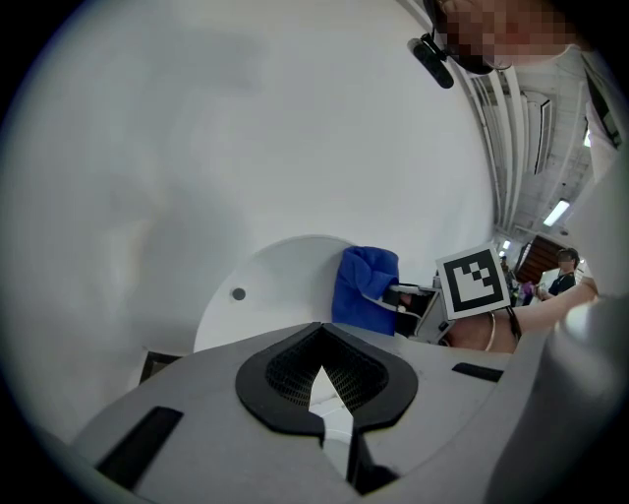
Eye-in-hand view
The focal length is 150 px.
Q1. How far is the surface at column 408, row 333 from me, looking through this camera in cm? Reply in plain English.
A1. Looking through the camera, the surface at column 408, row 333 is about 17 centimeters away.

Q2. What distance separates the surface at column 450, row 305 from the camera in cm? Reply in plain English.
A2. The camera's distance to the surface at column 450, row 305 comes out to 11 centimeters.

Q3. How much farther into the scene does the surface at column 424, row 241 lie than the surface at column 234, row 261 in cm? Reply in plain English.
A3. From the camera, the surface at column 424, row 241 is more distant than the surface at column 234, row 261 by 42 centimeters.

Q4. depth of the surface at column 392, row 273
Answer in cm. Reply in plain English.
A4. The z-distance from the camera to the surface at column 392, row 273 is 22 centimeters.

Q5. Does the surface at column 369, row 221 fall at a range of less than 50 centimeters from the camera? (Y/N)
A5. N.

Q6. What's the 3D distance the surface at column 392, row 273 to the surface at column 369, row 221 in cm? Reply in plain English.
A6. The surface at column 392, row 273 and the surface at column 369, row 221 sit about 44 centimeters from each other.

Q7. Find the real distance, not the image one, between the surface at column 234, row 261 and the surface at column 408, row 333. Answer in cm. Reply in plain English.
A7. Measured point to point, the surface at column 234, row 261 and the surface at column 408, row 333 are 49 centimeters apart.

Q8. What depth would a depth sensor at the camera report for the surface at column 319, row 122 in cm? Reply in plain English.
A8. The surface at column 319, row 122 has a depth from the camera of 39 centimeters.

